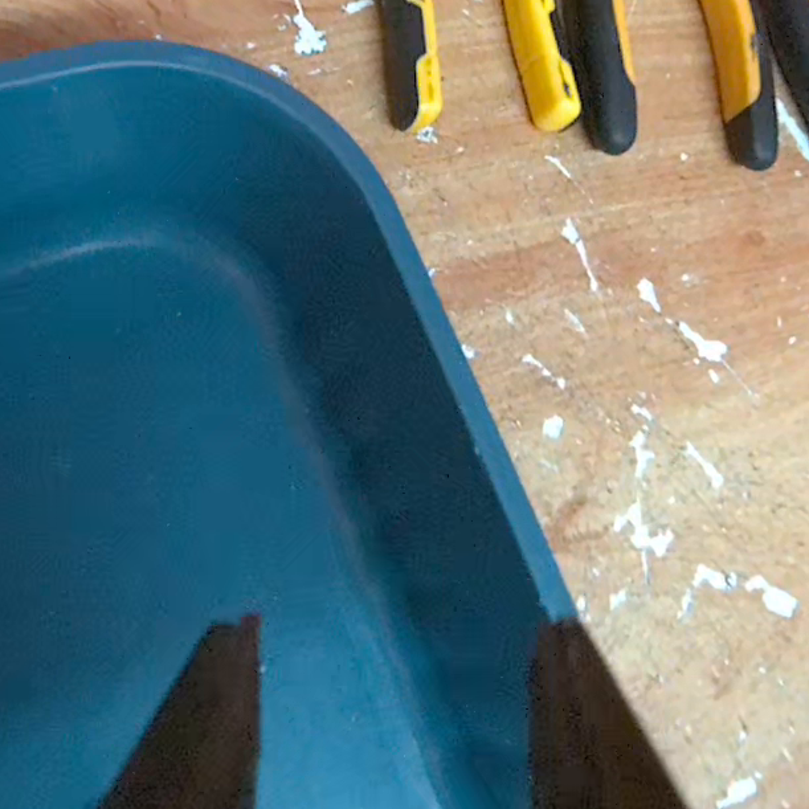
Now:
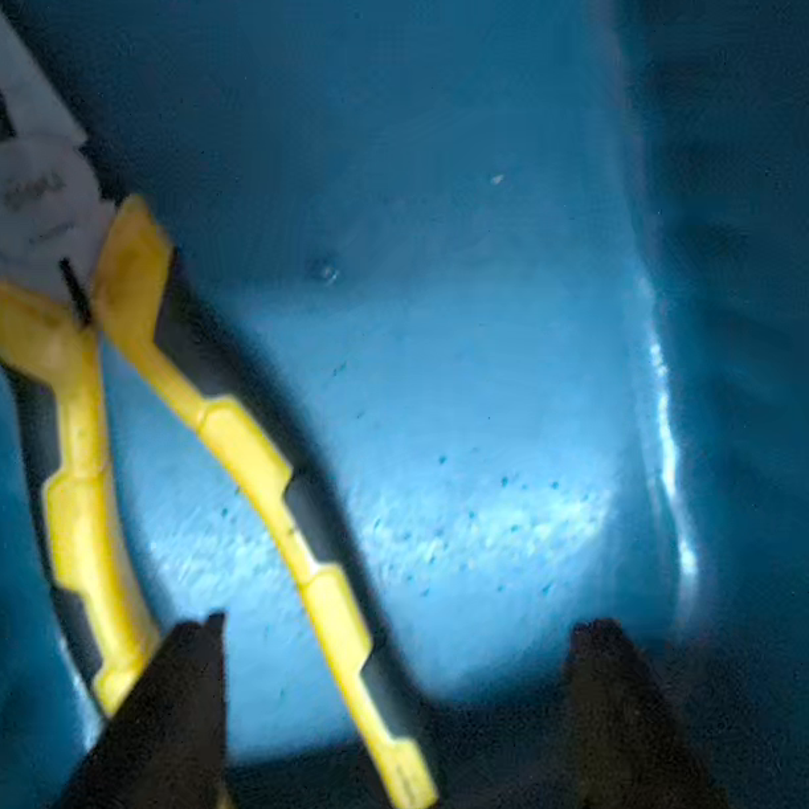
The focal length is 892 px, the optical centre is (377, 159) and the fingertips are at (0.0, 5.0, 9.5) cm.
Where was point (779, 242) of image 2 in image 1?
[499, 674]
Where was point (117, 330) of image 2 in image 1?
out of view
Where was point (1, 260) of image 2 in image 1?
out of view
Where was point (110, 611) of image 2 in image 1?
out of view
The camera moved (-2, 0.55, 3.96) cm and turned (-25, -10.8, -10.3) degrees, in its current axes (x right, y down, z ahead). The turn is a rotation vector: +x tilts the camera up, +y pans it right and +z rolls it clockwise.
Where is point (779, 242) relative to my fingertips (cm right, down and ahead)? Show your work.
Same point in image 1: (499, 674)
Lens distortion: small
Without the rotation = (499, 674) rotated by (25, 10.8, 10.3) degrees = (596, 272)
Shift in x = 596 - 779 = -183 px
Pixels from centre = 596 - 377 = 219 px
Depth = (focal length × move right - pixels from centre × move ahead) / shift = (892 × (-2) - 219 × 3.96) / (-183) = (-1784 - 867.24) / (-183) = -2651.24 / (-183) = 14.5 cm
Right of the camera = (x - centre x) × depth / focal length = (779 - 377) × 14.5 / 892 = 6.5 cm
Down from the camera = (y - centre y) × depth / focal length = (242 - 159) × 14.5 / 892 = 1.3 cm
From the fingertips = (right, down, depth) - fingertips = (6.5, 1.3, 14.5) - (0.0, 5.0, 9.5) = (6.5, -3.7, 5.0) cm
Is that point where the fingertips would close? no
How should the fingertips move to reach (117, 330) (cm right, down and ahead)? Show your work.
Same point in image 1: out of view, so can't triangulate
Estimated depth ≈ 15.5 cm
Right of the camera ≈ -4.5 cm
Down from the camera ≈ 2.8 cm
From the fingertips = (right, down, depth) - fingertips = (-4.5, 2.8, 15.5) - (0.0, 5.0, 9.5) = (-4.5, -2.2, 6.0) cm
Is that point where the fingertips would close? no
